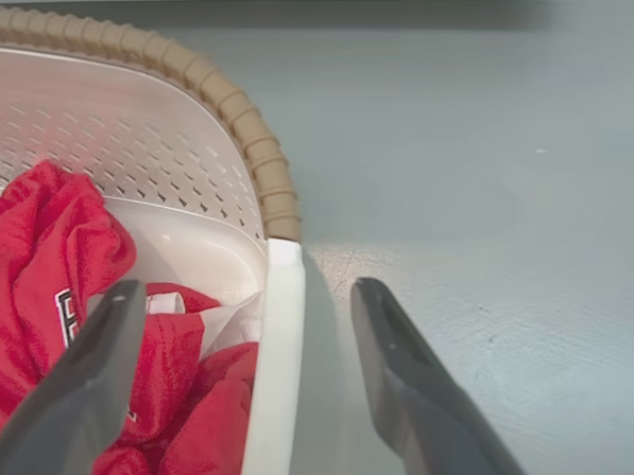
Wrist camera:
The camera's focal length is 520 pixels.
**Question:** What's the z-distance of the spot at pixel (303, 118) from the camera?
**Answer:** 31.2 cm.

**Question:** What's the z-distance of the spot at pixel (37, 337) from the camera?
**Answer:** 16.7 cm.

**Question:** What's the z-distance of the spot at pixel (135, 222) from the camera?
**Answer:** 24.4 cm.

**Question:** What's the z-distance of the spot at pixel (370, 34) from the camera?
**Answer:** 32.1 cm.

**Question:** What's the z-distance of the spot at pixel (531, 199) from the camera?
**Answer:** 28.6 cm.

**Question:** What's the z-distance of the spot at pixel (13, 249) from the camera?
**Answer:** 19.0 cm.

**Question:** Is the spot at pixel (537, 78) out past 20 cm from the camera? Answer yes or no.
**Answer:** Yes.

**Question:** Roughly how far is the spot at pixel (135, 222) from the spot at pixel (303, 118) in the actual scene?
**Answer:** 12.0 cm.

